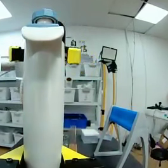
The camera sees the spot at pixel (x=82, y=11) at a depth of 232 cm.
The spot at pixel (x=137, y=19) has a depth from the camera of 253 cm.
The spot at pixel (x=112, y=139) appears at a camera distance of 91 cm.
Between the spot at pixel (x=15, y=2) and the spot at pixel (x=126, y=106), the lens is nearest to the spot at pixel (x=15, y=2).
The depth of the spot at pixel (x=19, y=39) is 268 cm.
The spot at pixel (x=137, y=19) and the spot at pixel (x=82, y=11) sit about 121 cm from each other.
